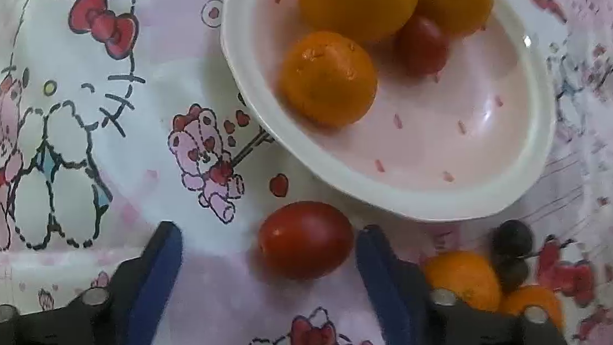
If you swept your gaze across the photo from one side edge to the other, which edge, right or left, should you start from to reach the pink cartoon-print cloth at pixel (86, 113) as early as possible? left
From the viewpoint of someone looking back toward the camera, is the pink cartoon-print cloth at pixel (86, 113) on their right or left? right
